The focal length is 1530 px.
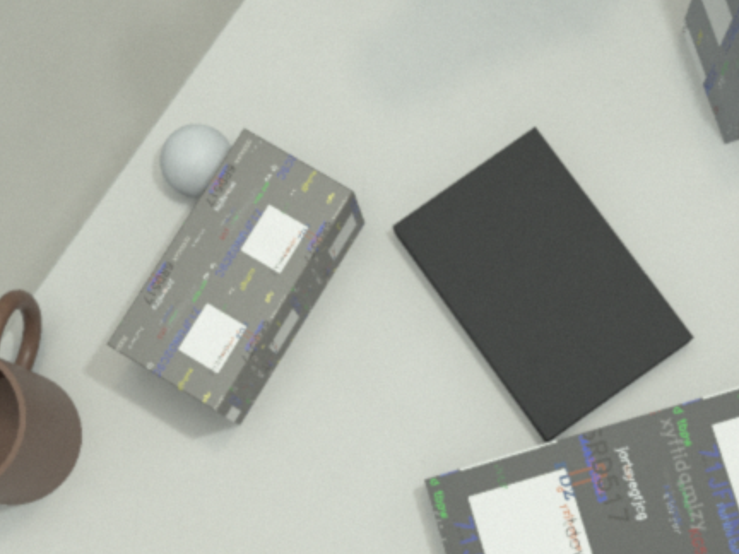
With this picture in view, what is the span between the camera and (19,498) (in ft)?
2.593

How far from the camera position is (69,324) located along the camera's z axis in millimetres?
836

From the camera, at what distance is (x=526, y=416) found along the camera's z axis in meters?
0.807

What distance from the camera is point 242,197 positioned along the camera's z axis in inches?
30.14

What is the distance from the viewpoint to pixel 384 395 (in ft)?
2.677

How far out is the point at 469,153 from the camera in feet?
2.746

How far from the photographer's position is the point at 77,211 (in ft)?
5.723

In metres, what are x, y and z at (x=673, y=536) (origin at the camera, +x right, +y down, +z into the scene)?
(0.151, 0.129, 0.760)

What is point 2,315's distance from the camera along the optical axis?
0.750 metres

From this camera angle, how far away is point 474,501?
77.1 cm
